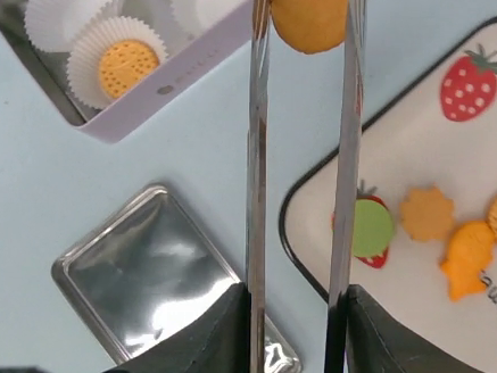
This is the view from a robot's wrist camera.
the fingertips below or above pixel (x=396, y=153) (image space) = Below.
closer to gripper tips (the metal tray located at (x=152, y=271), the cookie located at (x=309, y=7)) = The cookie.
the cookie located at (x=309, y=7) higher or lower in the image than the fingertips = Higher.
